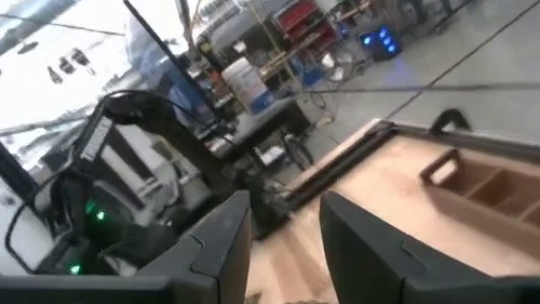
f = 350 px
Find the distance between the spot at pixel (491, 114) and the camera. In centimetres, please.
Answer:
235.4 centimetres
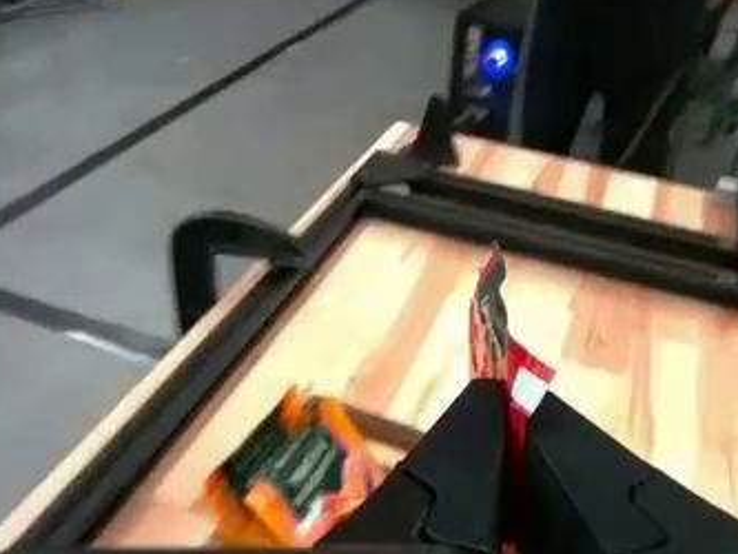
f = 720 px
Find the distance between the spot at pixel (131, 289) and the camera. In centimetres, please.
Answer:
187.8 centimetres
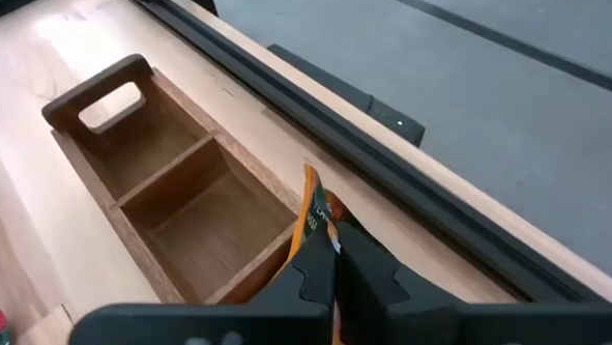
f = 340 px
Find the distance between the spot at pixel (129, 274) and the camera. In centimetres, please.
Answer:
20.4 centimetres
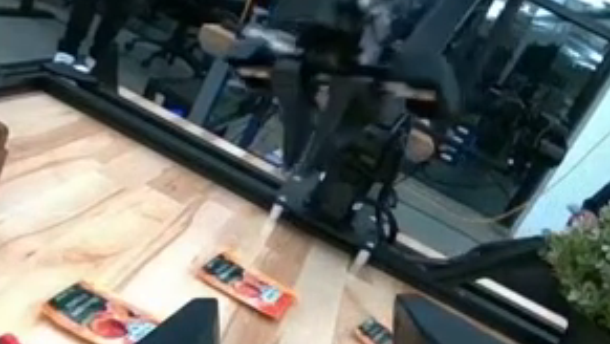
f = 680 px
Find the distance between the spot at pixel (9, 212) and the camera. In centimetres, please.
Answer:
48.3 centimetres
